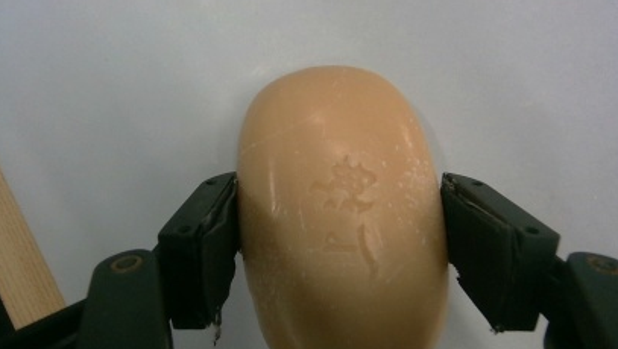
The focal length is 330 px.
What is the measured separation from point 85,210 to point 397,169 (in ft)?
0.335

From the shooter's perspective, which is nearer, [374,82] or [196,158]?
[374,82]

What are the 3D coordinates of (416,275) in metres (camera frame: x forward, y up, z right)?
(0.079, -0.024, 0.026)

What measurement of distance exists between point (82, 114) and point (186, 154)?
3.9cm

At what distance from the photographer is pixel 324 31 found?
0.120m

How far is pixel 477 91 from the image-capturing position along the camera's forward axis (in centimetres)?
11.9

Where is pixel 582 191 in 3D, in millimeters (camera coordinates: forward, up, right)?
(115, -6, 97)

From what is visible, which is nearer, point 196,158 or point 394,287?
point 394,287

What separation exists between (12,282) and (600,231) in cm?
19.8

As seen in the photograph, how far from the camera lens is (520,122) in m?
0.117

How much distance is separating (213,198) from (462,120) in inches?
3.54

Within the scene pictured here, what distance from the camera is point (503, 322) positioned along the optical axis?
7.0 centimetres

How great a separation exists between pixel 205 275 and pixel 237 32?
8.9 centimetres

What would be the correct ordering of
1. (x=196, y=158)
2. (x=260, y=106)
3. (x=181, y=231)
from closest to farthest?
(x=181, y=231)
(x=260, y=106)
(x=196, y=158)

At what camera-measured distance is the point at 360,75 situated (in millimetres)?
93

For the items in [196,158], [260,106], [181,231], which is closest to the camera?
[181,231]

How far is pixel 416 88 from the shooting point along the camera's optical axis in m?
0.118

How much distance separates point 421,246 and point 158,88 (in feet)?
0.329

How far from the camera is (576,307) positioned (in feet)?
0.182

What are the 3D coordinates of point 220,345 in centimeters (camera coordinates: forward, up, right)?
(10.9, -5.7, -2.9)

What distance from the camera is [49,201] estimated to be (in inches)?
4.37

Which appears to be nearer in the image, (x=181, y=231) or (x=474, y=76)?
(x=181, y=231)

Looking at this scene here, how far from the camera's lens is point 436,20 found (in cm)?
12.2
